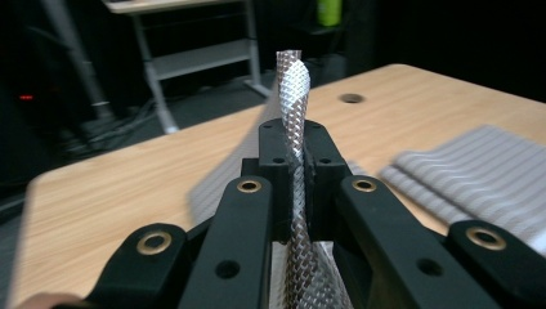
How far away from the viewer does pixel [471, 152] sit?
I'd say 0.40 meters.
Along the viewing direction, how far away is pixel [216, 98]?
2.13 meters, roughly.
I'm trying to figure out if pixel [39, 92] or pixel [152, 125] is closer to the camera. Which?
Pretty sure it's pixel [39, 92].
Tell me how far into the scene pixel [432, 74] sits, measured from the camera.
Looks like 0.69 meters.
